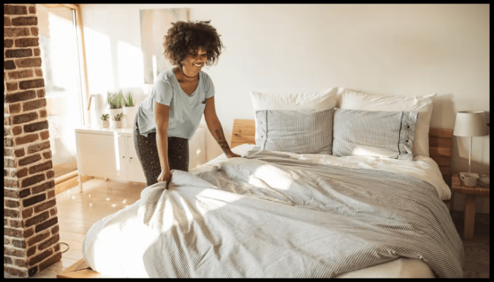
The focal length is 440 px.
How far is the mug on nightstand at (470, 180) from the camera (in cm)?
321.1
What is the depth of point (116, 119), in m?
4.39
